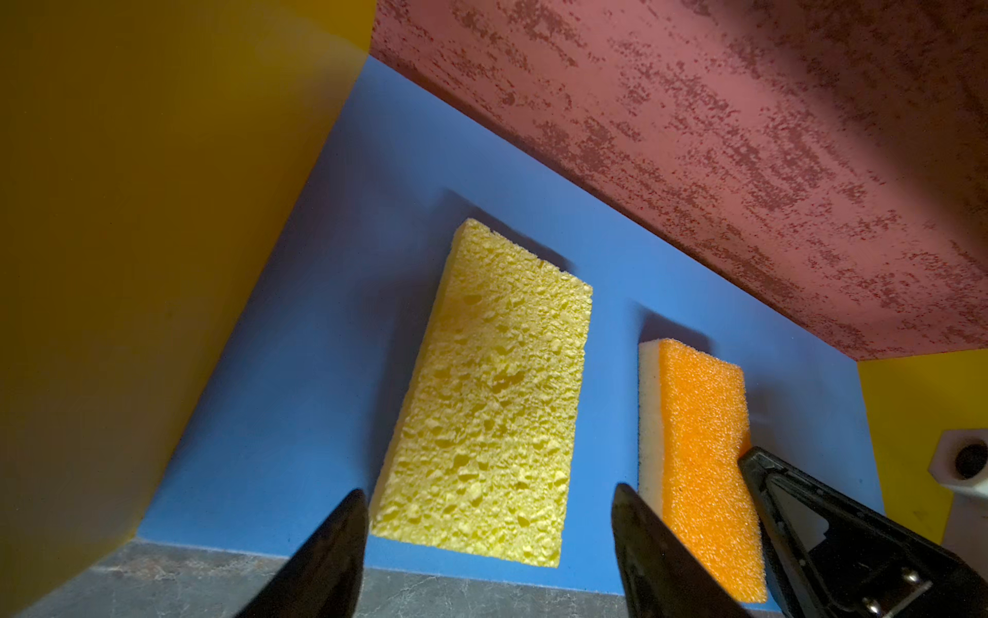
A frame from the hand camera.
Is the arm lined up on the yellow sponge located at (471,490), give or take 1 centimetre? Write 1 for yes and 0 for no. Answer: 0
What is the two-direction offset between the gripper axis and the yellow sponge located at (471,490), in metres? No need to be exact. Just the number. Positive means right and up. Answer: -0.01, -0.03
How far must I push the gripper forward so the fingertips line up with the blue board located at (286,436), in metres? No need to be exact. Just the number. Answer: 0.03
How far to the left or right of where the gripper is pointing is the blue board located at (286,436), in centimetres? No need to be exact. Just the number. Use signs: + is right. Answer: -7
